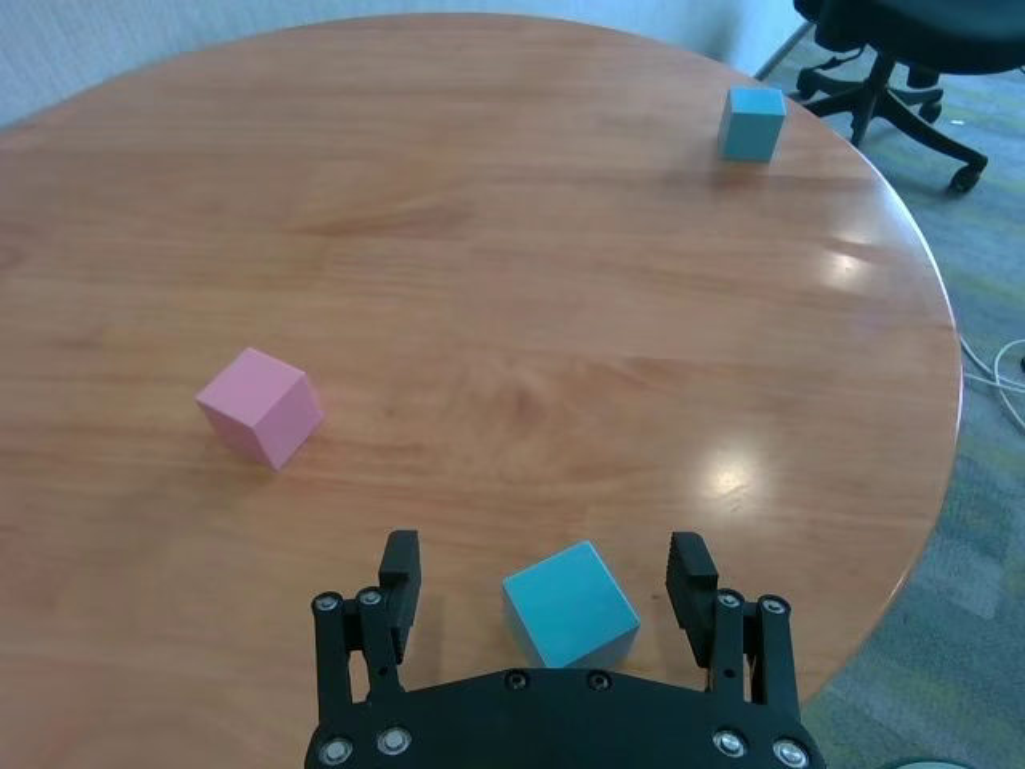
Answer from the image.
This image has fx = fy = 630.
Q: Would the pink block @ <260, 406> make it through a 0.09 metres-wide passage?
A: yes
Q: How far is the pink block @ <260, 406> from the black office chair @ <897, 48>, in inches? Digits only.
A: 63.4
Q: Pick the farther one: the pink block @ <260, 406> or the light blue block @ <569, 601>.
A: pink block
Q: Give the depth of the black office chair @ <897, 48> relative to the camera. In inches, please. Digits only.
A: 52.2
